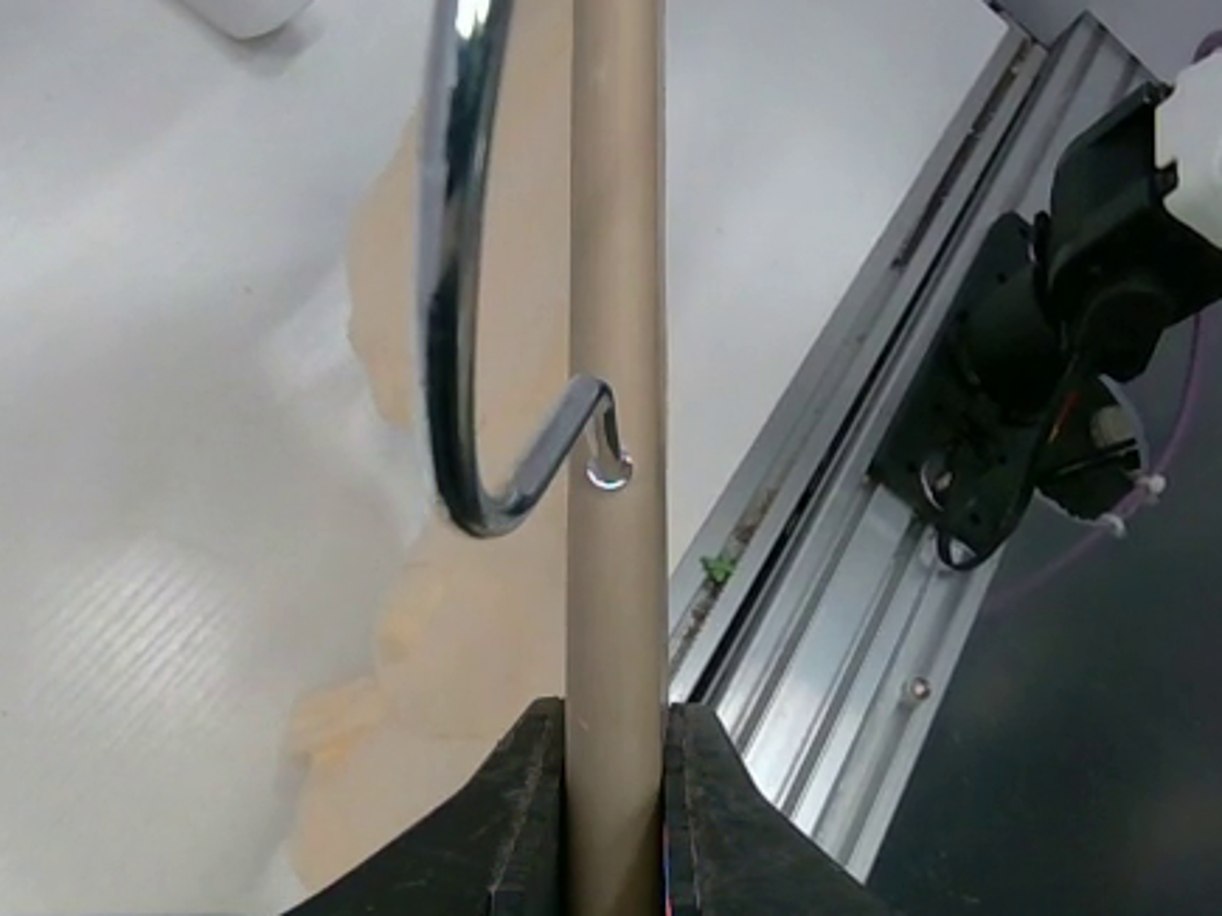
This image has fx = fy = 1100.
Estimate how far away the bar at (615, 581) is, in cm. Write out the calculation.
Physical span: about 1.0 cm
Edge pixels: (568, 581), (667, 581)
Apparent span = 667 - 568 = 99 px
Depth = focal length * physical span / apparent span = 1100 * 1.0 / 99 = 11.1 cm
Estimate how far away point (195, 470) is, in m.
0.369
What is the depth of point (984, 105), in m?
0.627
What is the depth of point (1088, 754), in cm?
50.4
